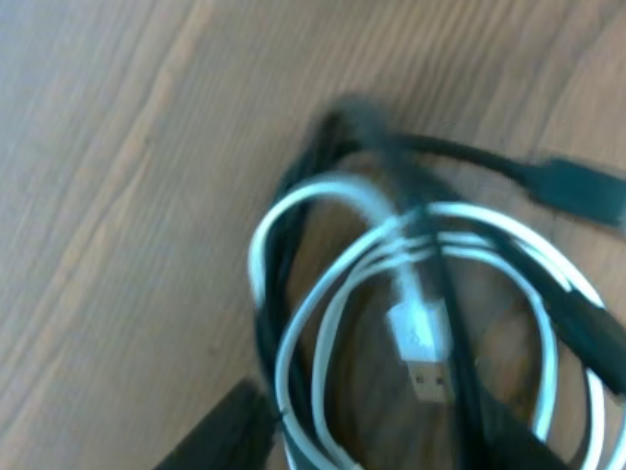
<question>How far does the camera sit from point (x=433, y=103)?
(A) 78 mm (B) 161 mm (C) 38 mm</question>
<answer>B</answer>
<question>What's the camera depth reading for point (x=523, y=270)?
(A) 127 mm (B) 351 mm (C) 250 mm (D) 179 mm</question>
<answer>A</answer>
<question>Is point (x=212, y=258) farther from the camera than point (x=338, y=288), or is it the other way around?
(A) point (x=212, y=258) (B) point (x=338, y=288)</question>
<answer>A</answer>
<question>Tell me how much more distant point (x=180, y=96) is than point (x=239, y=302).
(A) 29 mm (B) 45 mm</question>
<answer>B</answer>
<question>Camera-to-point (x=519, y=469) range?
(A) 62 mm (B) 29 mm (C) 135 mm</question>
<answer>A</answer>
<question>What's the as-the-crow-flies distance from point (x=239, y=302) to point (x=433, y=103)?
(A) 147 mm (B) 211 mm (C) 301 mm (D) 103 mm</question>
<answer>D</answer>
